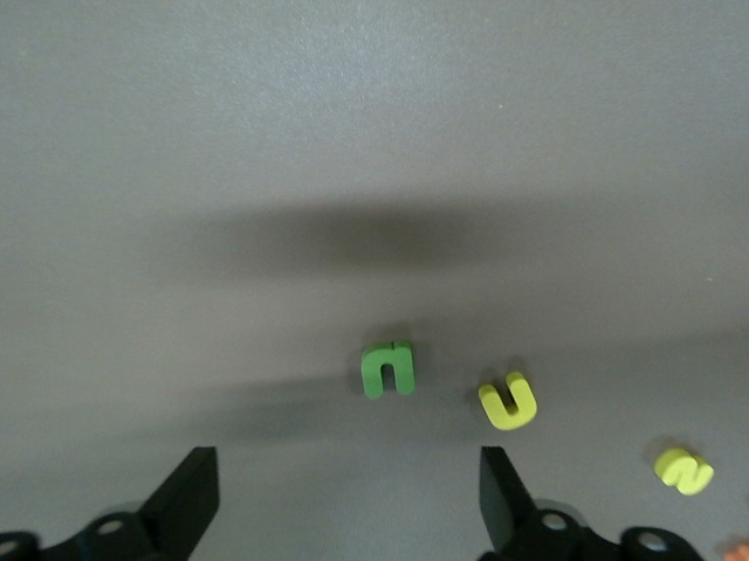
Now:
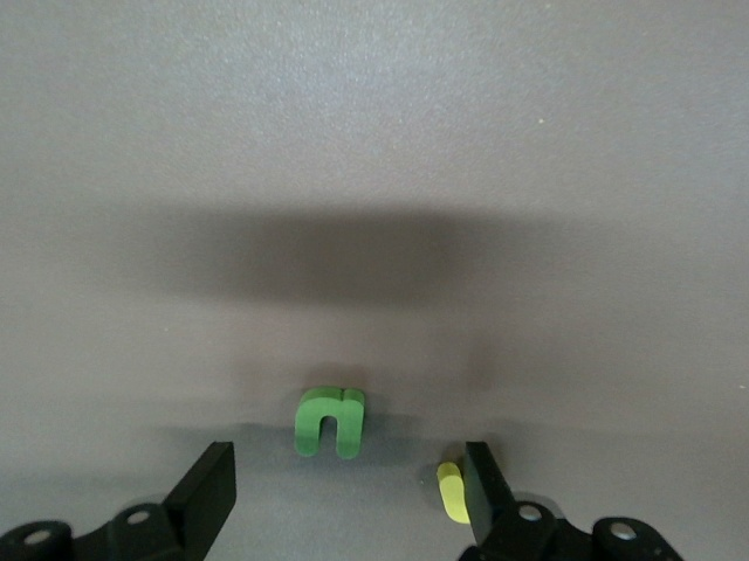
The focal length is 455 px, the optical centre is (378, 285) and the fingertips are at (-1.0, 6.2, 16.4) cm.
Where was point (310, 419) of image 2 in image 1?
[372, 368]
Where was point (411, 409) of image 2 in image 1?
[451, 349]
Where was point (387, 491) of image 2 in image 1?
[442, 416]
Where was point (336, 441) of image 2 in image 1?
[395, 382]
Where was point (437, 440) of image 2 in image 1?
[474, 368]
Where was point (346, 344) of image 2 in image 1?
[389, 306]
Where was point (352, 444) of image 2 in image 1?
[408, 383]
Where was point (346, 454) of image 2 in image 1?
[405, 390]
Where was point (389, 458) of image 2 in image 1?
[439, 389]
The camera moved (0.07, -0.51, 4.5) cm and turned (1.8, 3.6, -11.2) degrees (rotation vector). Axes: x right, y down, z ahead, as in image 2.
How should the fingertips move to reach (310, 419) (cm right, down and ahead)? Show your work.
Same point in image 1: (372, 368)
Lens distortion: small
Without the rotation = (372, 368) rotated by (-1.8, -3.6, 11.2) degrees = (326, 378)
Parallax in y = 378 - 419 = -41 px
Pixels from centre = 378 - 285 = 93 px
Depth = (focal length * move down - pixels from centre * move ahead) / parallax = (455 * (-0.51) - 93 * 4.5) / (-41) = (-232.05 - 418.5) / (-41) = -650.55 / (-41) = 15.9 cm
Right of the camera = (x - centre x) * depth / focal length = (310 - 378) * 15.9 / 455 = -2.4 cm
Down from the camera = (y - centre y) * depth / focal length = (419 - 285) * 15.9 / 455 = 4.7 cm
From the fingertips = (right, down, depth) - fingertips = (-2.4, 4.7, 15.9) - (-1.0, 6.2, 16.4) = (-1.4, -1.5, -0.5) cm
If I closed now, would that point be between the fingertips? maybe
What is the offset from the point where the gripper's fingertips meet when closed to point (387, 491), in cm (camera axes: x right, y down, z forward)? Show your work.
Same point in image 1: (442, 416)
Lens distortion: small
Without the rotation = (442, 416) rotated by (-1.8, -3.6, 11.2) degrees = (386, 438)
Parallax in y = 438 - 491 = -53 px
Pixels from centre = 438 - 285 = 153 px
Depth = (focal length * move down - pixels from centre * move ahead) / parallax = (455 * (-0.51) - 153 * 4.5) / (-53) = (-232.05 - 688.5) / (-53) = -920.55 / (-53) = 17.4 cm
Right of the camera = (x - centre x) * depth / focal length = (387 - 378) * 17.4 / 455 = 0.3 cm
Down from the camera = (y - centre y) * depth / focal length = (491 - 285) * 17.4 / 455 = 7.9 cm
From the fingertips = (right, down, depth) - fingertips = (0.3, 7.9, 17.4) - (-1.0, 6.2, 16.4) = (1.3, 1.7, 1.0) cm
If I closed now, would that point be between the fingertips? no
